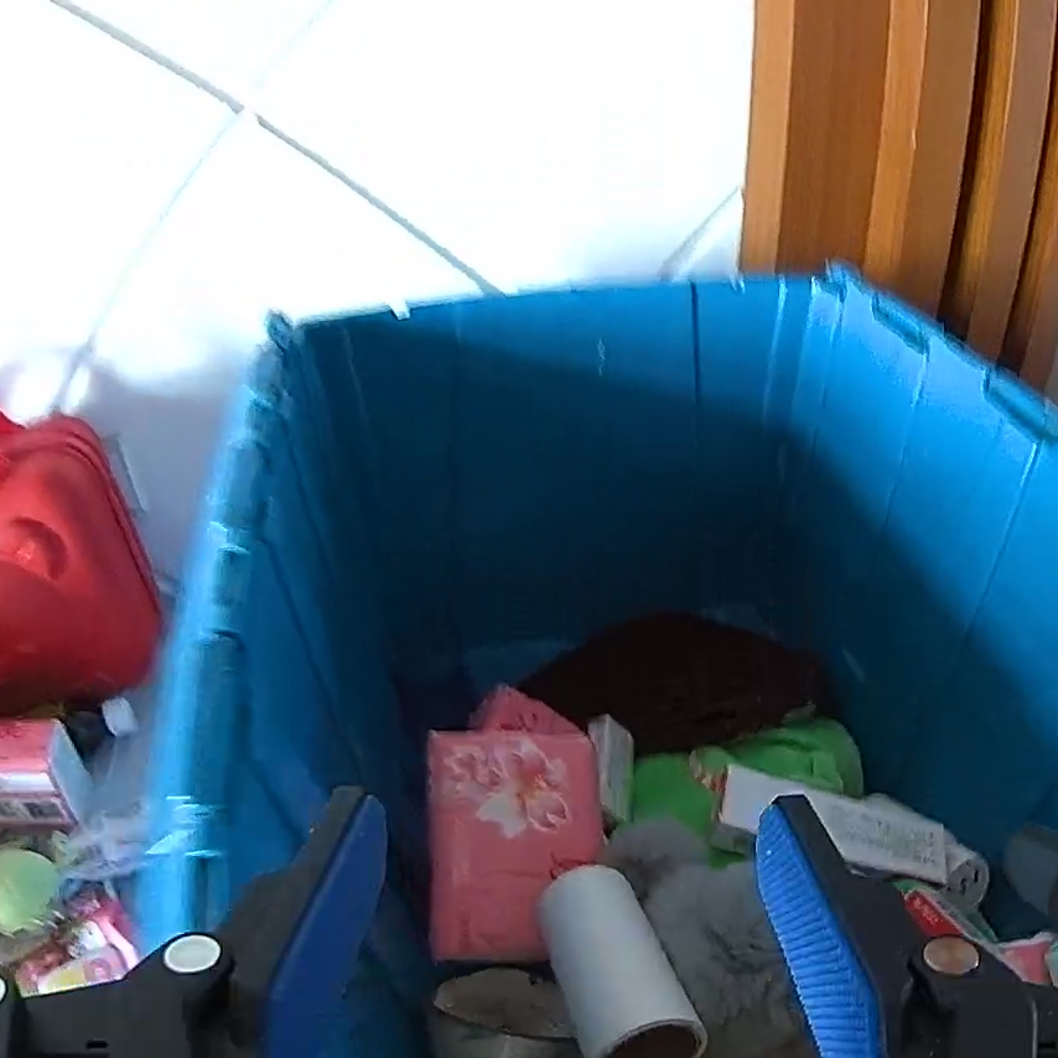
Query: Which side of the grey plush, left or right in the camera view, faces away from the pink tissue pack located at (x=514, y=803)?
(1) right
(2) left
Result: 1
Query: If I nudge the grey plush away from the pink tissue pack, which way does it travel in the photo, right or left?
(1) left
(2) right
Result: 2
